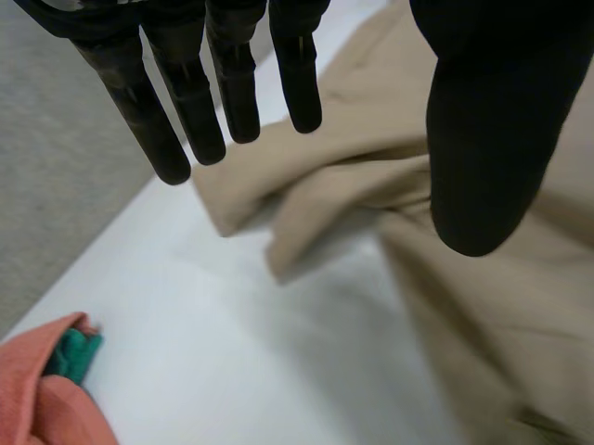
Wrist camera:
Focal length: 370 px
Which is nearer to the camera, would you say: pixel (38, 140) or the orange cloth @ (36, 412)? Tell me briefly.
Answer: The closer one is the orange cloth @ (36, 412).
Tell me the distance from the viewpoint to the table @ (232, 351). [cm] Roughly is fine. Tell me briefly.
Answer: Roughly 28 cm.
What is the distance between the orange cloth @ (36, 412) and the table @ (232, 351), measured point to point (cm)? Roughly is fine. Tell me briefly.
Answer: About 19 cm apart.
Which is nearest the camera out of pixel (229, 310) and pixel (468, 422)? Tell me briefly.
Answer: Pixel (468, 422) sits closer.
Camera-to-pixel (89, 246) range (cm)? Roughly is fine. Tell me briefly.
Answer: 64 cm.
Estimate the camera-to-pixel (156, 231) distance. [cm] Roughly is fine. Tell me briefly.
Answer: It's roughly 51 cm from the lens.
